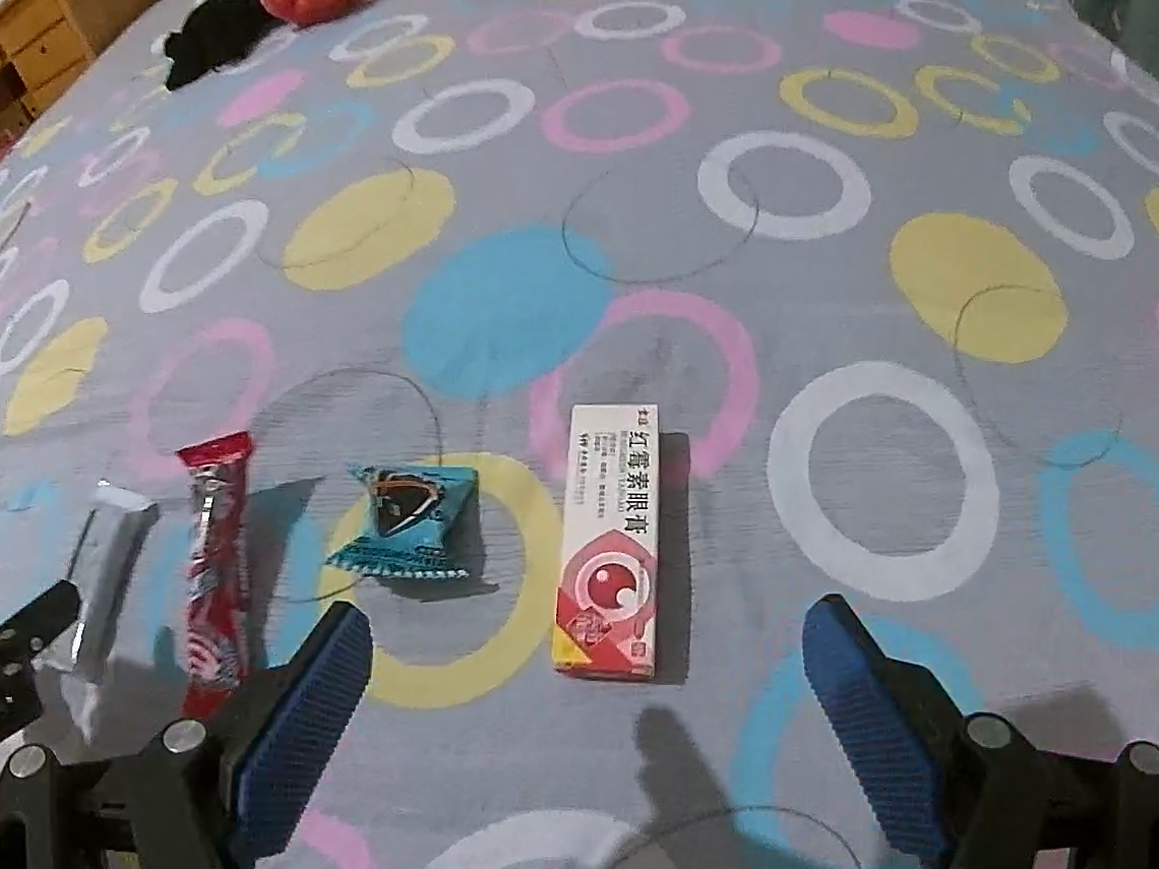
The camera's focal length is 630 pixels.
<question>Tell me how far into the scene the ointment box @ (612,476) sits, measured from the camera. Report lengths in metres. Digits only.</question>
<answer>0.223</answer>
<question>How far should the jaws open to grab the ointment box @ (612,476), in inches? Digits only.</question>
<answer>1.3</answer>
